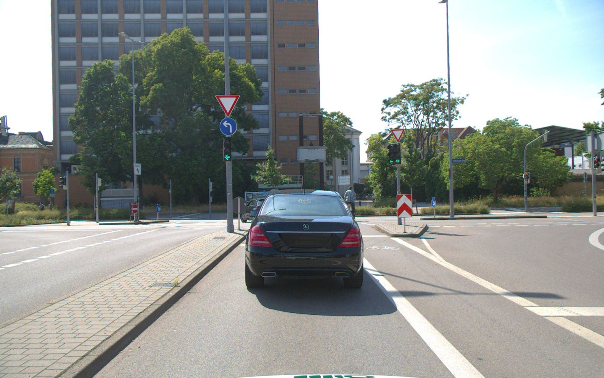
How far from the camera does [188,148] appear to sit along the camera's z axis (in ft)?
195

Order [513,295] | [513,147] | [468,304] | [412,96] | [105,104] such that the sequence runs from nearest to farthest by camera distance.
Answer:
[468,304], [513,295], [513,147], [105,104], [412,96]

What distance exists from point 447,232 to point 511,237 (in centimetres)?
250

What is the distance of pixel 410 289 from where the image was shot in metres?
7.98

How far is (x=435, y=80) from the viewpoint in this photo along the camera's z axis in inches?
2875

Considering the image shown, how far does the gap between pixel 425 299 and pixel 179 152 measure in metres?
63.2

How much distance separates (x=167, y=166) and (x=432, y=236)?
1642 inches

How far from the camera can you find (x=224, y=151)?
2252 inches

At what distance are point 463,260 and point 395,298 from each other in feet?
14.8

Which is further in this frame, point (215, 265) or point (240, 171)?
point (240, 171)

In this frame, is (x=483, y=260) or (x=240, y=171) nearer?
(x=483, y=260)

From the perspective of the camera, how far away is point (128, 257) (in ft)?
38.8

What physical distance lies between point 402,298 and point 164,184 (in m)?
52.2

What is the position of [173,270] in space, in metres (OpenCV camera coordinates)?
(-2.34, 1.42, 8.94)

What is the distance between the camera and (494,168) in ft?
151

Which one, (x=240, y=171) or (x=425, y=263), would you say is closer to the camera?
(x=425, y=263)

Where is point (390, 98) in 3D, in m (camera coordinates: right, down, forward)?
(11.83, -11.81, 72.21)

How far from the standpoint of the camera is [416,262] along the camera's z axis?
11100 mm

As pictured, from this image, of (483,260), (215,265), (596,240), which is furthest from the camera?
(596,240)

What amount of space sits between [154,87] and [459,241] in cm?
4518

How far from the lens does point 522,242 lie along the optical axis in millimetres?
14979

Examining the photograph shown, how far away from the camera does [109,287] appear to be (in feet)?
24.4

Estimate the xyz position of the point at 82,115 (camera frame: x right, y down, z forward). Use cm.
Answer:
(-2384, -711, 5398)
